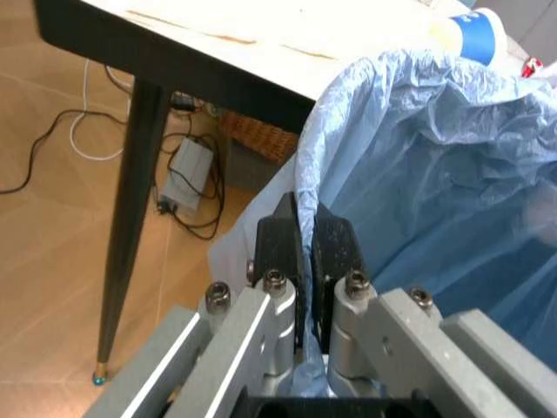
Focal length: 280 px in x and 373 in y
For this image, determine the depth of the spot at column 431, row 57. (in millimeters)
I'd say 159 mm.

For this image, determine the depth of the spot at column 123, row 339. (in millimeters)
I'd say 807 mm.

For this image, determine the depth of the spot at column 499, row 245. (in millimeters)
I'd say 203 mm.

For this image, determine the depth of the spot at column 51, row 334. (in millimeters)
I'd say 742 mm.

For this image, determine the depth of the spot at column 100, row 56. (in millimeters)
I'd say 250 mm.

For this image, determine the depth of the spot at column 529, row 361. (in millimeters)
I'd say 66 mm.

